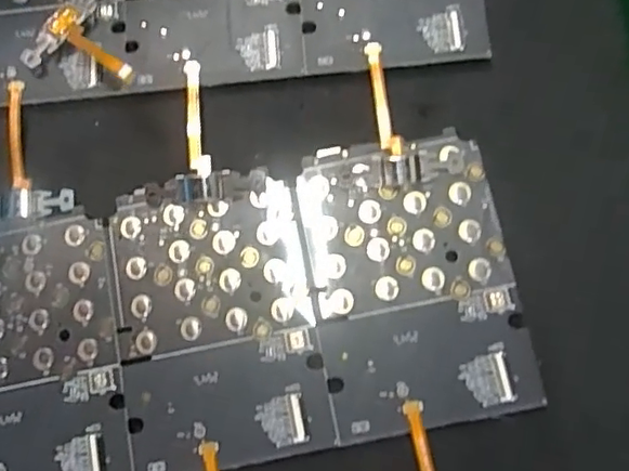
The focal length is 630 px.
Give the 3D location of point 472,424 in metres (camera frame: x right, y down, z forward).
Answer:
(0.042, 0.050, 0.170)

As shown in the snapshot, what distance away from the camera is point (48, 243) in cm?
18.6

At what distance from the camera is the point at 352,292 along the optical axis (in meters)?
0.178

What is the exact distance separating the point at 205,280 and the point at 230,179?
0.030 metres

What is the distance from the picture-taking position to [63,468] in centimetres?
17.5

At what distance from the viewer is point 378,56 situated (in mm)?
189

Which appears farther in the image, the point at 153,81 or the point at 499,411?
the point at 153,81

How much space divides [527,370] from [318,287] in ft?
0.197

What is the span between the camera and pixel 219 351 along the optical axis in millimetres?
178

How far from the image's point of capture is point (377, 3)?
193mm

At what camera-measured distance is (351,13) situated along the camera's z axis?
0.632 feet

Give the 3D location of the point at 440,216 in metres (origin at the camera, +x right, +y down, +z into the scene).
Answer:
(0.035, -0.006, 0.179)

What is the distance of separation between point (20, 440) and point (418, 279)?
0.119 m

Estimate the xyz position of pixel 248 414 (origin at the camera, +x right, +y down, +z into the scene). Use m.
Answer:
(-0.018, 0.048, 0.174)

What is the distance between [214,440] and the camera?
0.174 metres

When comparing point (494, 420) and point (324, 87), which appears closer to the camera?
point (494, 420)

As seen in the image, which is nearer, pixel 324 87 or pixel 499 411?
pixel 499 411

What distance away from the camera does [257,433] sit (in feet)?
0.569

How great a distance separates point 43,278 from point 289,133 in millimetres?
83

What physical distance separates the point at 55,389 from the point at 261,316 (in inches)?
2.39

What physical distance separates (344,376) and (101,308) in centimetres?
7.2
